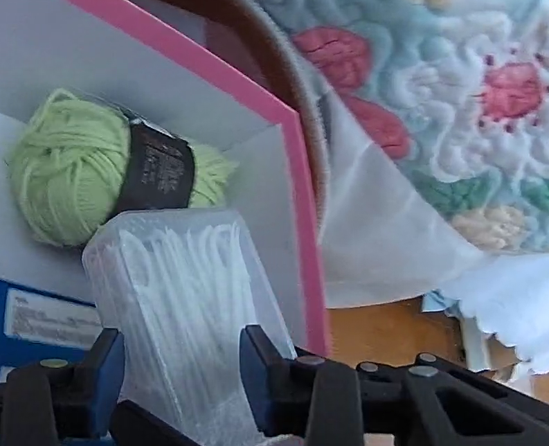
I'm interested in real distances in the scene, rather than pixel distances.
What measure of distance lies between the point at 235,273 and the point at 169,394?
0.050 meters

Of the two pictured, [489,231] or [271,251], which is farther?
[489,231]

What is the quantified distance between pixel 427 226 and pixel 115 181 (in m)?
0.231

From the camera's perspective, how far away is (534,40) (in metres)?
0.239

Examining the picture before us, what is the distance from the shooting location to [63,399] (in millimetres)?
92

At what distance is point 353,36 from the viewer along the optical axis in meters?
0.256

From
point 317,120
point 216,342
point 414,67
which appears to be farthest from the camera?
point 317,120

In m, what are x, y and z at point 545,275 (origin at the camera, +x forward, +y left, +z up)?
(0.579, -0.340, -0.063)

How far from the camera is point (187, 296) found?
161mm

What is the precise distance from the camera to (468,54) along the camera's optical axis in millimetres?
252

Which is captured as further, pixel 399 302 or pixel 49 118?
pixel 399 302

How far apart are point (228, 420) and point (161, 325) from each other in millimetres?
36

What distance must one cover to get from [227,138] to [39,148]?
0.107m

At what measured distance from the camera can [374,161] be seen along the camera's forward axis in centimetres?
32.5

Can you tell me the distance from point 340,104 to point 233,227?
0.472 ft

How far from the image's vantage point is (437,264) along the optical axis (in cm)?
39.4

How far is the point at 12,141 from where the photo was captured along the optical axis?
249 millimetres

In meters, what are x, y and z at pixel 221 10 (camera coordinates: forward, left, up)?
(0.276, 0.027, 0.121)

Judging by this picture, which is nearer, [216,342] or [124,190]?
[216,342]

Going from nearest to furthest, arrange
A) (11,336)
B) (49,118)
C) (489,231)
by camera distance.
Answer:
(11,336), (49,118), (489,231)

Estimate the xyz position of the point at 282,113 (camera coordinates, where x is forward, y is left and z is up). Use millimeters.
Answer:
(283, -5, 61)

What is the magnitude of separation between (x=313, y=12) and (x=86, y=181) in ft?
0.469

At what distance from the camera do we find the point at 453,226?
36.2 cm
